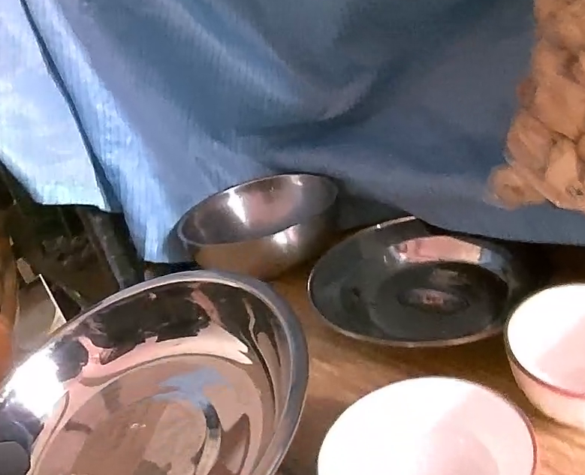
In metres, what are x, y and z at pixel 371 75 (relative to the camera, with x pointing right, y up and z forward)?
(0.063, 0.128, 0.422)

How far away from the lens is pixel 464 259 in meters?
0.38

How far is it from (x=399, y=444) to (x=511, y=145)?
163 millimetres

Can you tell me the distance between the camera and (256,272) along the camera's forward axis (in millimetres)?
399

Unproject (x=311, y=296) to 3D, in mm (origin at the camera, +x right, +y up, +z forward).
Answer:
(11, -36, 340)

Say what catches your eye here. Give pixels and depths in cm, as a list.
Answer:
- tilted shiny round steel plate (158, 399): 20.6 cm

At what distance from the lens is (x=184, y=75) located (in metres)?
0.43

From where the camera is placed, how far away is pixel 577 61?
0.776 ft

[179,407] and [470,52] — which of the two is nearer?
[179,407]

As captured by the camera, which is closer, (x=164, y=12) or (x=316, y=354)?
(x=316, y=354)

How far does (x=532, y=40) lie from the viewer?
0.34m

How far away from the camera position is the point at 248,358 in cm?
19.5

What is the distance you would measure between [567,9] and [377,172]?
0.20 metres

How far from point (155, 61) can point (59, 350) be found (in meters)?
0.27

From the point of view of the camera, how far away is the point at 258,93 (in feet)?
1.43

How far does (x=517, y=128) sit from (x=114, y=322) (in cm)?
22.1

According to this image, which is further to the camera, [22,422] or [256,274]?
[256,274]

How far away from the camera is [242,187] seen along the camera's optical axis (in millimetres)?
476
